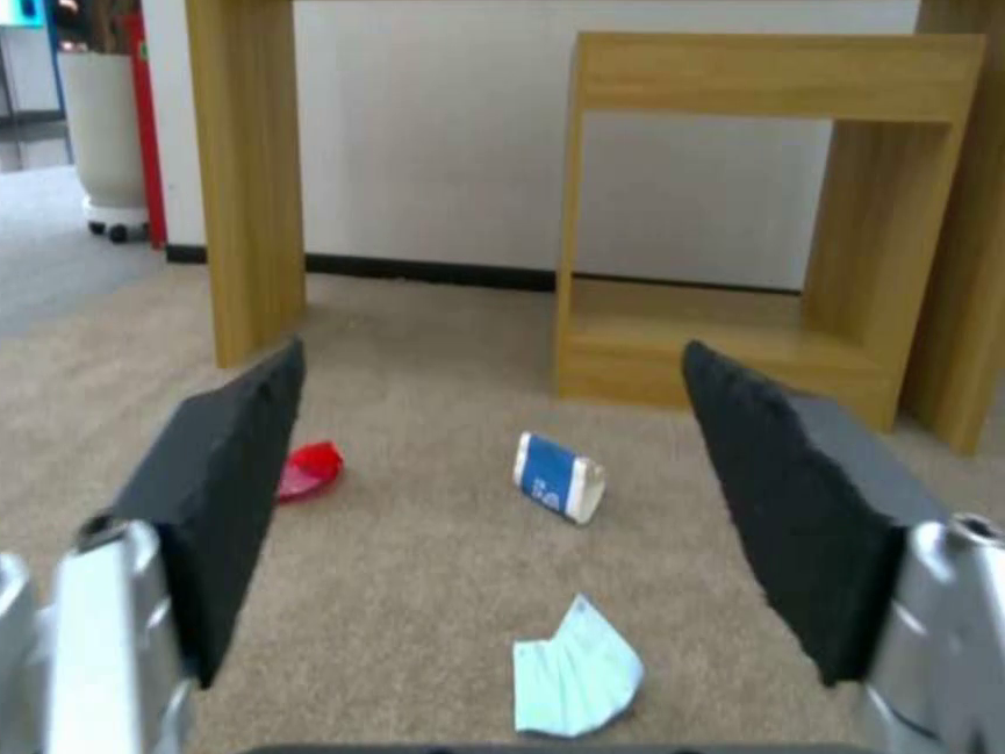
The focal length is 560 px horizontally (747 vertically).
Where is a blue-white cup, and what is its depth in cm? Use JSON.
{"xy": [559, 479], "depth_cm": 75.5}
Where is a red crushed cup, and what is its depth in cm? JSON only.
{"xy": [308, 469], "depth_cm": 78.4}
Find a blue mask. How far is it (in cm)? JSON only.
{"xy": [576, 676], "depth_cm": 52.4}
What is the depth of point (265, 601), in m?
0.627
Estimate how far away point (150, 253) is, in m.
1.899
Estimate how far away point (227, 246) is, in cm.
110.2
